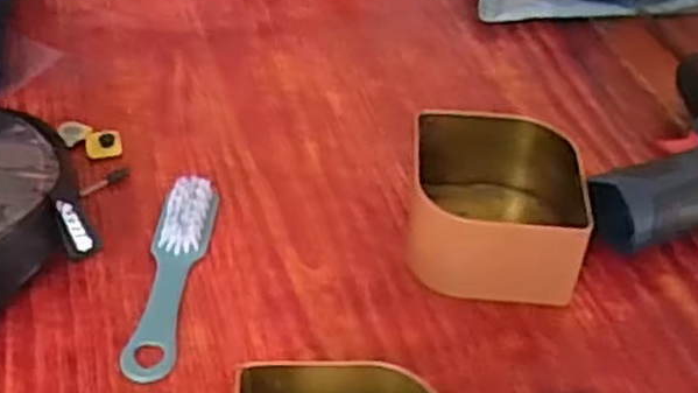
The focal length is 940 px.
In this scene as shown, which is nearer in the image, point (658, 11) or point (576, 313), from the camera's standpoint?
point (576, 313)

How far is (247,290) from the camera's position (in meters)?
0.55

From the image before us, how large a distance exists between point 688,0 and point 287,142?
34.8 centimetres

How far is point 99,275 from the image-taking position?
0.55 meters

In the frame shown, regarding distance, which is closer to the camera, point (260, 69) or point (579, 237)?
point (579, 237)

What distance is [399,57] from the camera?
0.73 metres

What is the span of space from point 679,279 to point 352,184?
0.21 m

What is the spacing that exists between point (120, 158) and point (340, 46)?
20.4 cm

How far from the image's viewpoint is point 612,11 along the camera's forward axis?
2.446 ft

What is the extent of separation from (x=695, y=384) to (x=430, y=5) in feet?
1.28

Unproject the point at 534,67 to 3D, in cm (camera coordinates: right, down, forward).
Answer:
(13.9, -9.7, 71.0)

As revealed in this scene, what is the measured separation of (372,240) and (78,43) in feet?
0.99

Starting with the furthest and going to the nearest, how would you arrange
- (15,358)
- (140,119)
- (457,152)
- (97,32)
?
(97,32) → (140,119) → (457,152) → (15,358)

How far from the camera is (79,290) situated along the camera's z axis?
544mm

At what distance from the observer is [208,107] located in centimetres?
67.2

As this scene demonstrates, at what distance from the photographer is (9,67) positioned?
2.247 feet

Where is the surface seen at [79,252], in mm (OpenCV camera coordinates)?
(-154, 32, 532)

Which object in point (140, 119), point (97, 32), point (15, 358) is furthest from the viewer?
point (97, 32)

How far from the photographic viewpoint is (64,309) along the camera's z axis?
533 mm

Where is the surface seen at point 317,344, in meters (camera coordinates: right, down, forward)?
(-0.018, 0.082, 0.523)

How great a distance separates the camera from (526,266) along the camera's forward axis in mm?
527

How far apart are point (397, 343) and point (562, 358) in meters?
0.09
